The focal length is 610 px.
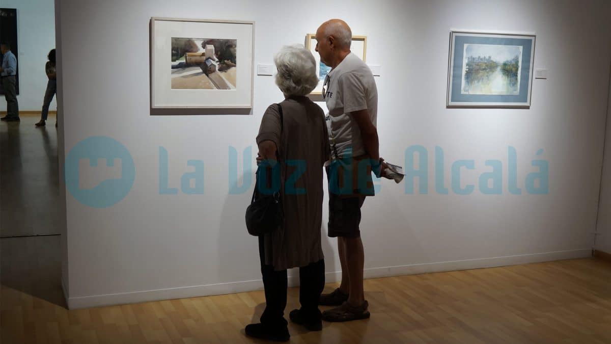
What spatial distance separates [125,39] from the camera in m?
3.67

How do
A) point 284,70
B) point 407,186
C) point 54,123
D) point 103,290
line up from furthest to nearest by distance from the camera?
point 54,123 > point 407,186 > point 103,290 > point 284,70

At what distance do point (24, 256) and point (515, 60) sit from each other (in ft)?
13.7

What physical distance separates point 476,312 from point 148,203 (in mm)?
2206

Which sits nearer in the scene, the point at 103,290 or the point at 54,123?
the point at 103,290

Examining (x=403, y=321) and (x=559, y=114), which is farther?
(x=559, y=114)

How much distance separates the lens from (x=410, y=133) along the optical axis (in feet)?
14.8

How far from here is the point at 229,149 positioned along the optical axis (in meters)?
4.02

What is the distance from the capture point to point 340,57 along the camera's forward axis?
3.61 m

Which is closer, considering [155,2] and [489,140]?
[155,2]

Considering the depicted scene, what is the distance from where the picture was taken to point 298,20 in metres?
4.06

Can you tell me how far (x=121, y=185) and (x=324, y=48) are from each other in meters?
1.51

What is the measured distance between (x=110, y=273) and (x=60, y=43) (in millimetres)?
1436

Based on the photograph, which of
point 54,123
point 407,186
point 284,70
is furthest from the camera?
point 54,123

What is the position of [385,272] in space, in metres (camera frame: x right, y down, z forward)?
(0.60, 0.75, 4.59)

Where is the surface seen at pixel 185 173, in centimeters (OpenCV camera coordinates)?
(-78, 1, 394)

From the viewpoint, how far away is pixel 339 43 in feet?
11.8

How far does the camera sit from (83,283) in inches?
150

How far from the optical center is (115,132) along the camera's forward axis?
3730 millimetres

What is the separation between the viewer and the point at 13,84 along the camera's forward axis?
1171 centimetres

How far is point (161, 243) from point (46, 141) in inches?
270

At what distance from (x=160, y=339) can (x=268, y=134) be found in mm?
1295

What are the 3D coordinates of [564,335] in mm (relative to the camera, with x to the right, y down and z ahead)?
(1517, 953, 3580)
